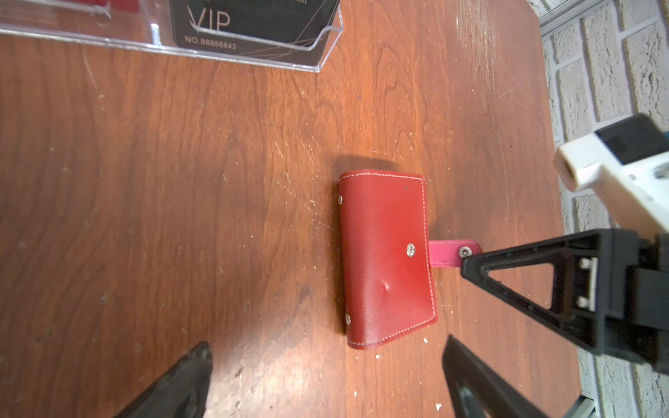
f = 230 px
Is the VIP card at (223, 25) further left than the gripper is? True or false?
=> True.
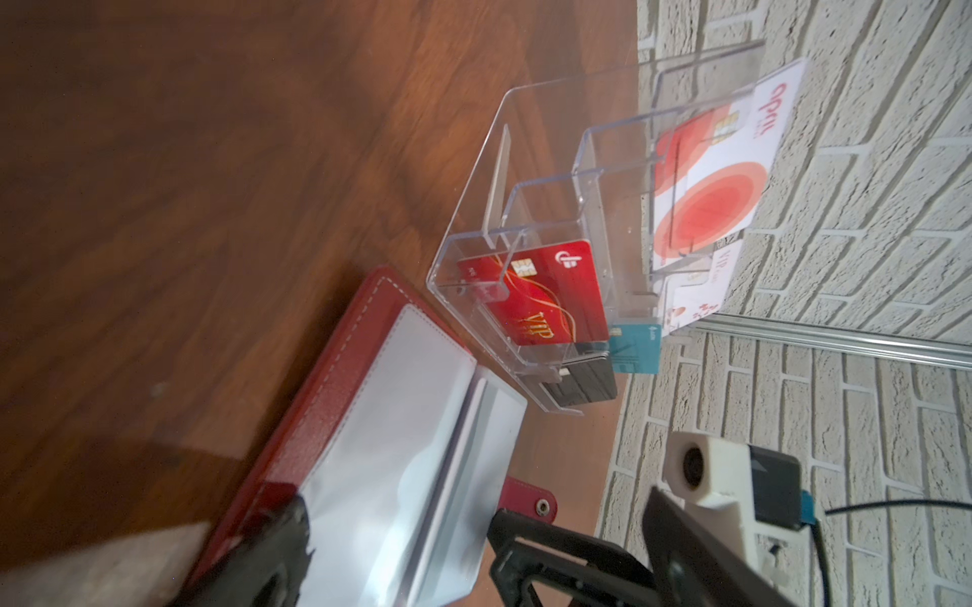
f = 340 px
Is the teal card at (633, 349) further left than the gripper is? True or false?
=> False.
